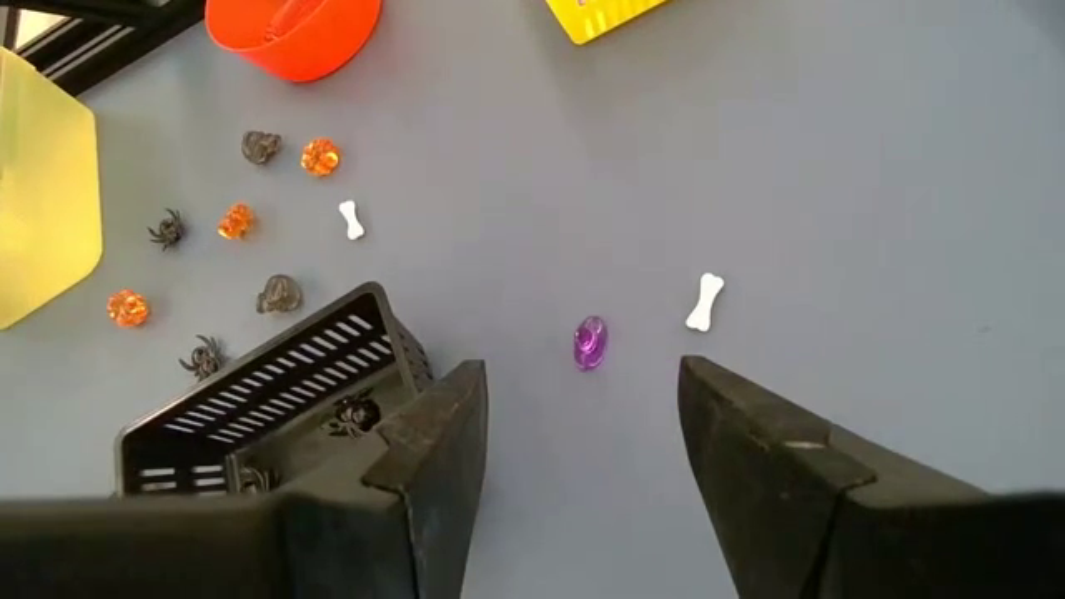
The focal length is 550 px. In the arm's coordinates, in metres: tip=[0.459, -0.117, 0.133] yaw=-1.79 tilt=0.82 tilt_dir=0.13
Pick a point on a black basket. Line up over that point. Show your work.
Black basket: pixel (238, 426)
Where the gripper would land: (664, 462)
Gap right in the image ~ -0.210 m
Gap up in the image ~ 0.023 m
Image right, in the arm's axes = (cos(yaw), sin(yaw)) = (cos(-1.79), sin(-1.79)) = (-0.217, -0.976)
Image up, in the arm's axes = (-sin(yaw), cos(yaw)) = (0.976, -0.217)
Move = gap right * image right + gap up * image up = -0.210 * (-0.217, -0.976) + 0.023 * (0.976, -0.217) = (0.068, 0.200) m
Goal = tip + move = (0.459, -0.117) + (0.068, 0.200) = (0.527, 0.083) m
Distance to move = sqrt(0.068**2 + 0.200**2) = 0.211 m
Lined up before moving (within 0.02 m)? 0.211 >= 0.02, so no
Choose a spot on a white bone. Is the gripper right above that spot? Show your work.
White bone: pixel (711, 283)
Where the gripper would land: (664, 462)
Gap right in the image ~ 0.027 m
Gap up in the image ~ 0.072 m
Image right, in the arm's axes = (cos(yaw), sin(yaw)) = (cos(-1.79), sin(-1.79)) = (-0.217, -0.976)
Image up, in the arm's axes = (-sin(yaw), cos(yaw)) = (0.976, -0.217)
Move = gap right * image right + gap up * image up = 0.027 * (-0.217, -0.976) + 0.072 * (0.976, -0.217) = (0.064, -0.042) m
Goal = tip + move = (0.459, -0.117) + (0.064, -0.042) = (0.523, -0.159) m
Distance to move = sqrt(0.064**2 + (-0.042)**2) = 0.077 m
Lined up (within 0.02 m)? 0.077 >= 0.02, so no
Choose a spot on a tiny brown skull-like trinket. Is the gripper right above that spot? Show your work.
Tiny brown skull-like trinket: pixel (278, 298)
Where the gripper would land: (664, 462)
Gap right in the image ~ -0.202 m
Gap up in the image ~ 0.094 m
Image right, in the arm's axes = (cos(yaw), sin(yaw)) = (cos(-1.79), sin(-1.79)) = (-0.217, -0.976)
Image up, in the arm's axes = (-sin(yaw), cos(yaw)) = (0.976, -0.217)
Move = gap right * image right + gap up * image up = -0.202 * (-0.217, -0.976) + 0.094 * (0.976, -0.217) = (0.136, 0.177) m
Goal = tip + move = (0.459, -0.117) + (0.136, 0.177) = (0.595, 0.060) m
Distance to move = sqrt(0.136**2 + 0.177**2) = 0.223 m
Lined up (within 0.02 m)? 0.223 >= 0.02, so no
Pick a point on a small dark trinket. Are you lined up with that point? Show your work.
Small dark trinket: pixel (260, 143)
Where the gripper would land: (664, 462)
Gap right in the image ~ -0.235 m
Gap up in the image ~ 0.205 m
Image right, in the arm's axes = (cos(yaw), sin(yaw)) = (cos(-1.79), sin(-1.79)) = (-0.217, -0.976)
Image up, in the arm's axes = (-sin(yaw), cos(yaw)) = (0.976, -0.217)
Move = gap right * image right + gap up * image up = -0.235 * (-0.217, -0.976) + 0.205 * (0.976, -0.217) = (0.251, 0.185) m
Goal = tip + move = (0.459, -0.117) + (0.251, 0.185) = (0.710, 0.068) m
Distance to move = sqrt(0.251**2 + 0.185**2) = 0.312 m
Lined up (within 0.02 m)? 0.312 >= 0.02, so no
